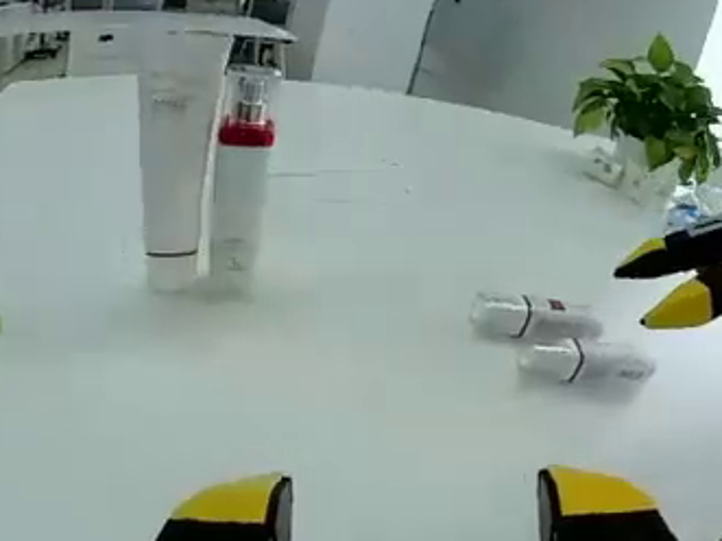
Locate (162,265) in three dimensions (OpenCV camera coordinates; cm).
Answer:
(-14.6, -0.4, 31.7)

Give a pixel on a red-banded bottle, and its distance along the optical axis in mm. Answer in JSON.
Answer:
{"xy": [243, 177], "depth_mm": 295}

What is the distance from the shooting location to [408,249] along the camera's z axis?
0.459m

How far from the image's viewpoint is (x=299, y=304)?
352mm

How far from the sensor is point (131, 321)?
0.293 meters

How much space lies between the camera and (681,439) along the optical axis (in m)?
0.287

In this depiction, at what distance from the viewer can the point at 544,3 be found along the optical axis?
2526 mm

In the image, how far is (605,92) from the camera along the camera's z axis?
0.913 metres

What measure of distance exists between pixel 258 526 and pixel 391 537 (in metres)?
0.151

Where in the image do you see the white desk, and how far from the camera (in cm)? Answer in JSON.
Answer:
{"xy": [343, 413], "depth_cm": 27.1}

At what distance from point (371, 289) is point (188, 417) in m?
0.195

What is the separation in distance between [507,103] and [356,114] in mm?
2405

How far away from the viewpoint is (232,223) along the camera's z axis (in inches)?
12.29

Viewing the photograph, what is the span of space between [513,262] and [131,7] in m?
3.629

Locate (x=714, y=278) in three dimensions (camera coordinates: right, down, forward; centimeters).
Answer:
(22.6, 0.6, 23.4)

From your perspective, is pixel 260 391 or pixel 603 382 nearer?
pixel 260 391

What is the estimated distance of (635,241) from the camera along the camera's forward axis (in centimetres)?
65.0

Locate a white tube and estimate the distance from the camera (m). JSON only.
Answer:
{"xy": [175, 177], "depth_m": 0.286}

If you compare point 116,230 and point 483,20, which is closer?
point 116,230

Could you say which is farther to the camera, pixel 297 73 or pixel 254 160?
pixel 297 73
